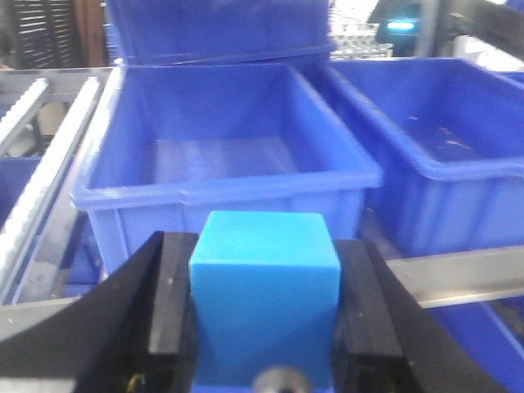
[request] Tell me whether the blue block at 264,315 is left or right of the white roller track at 41,164 in the image.
A. left
B. right
[reply] B
[request] Compared to the blue block at 264,315, is the open blue bin at 228,164 down or up on screen?
A. up
B. down
[reply] A
[request] With the white roller track at 41,164 as the reference, is the blue block at 264,315 down or up on screen?
A. down
B. up
[reply] A
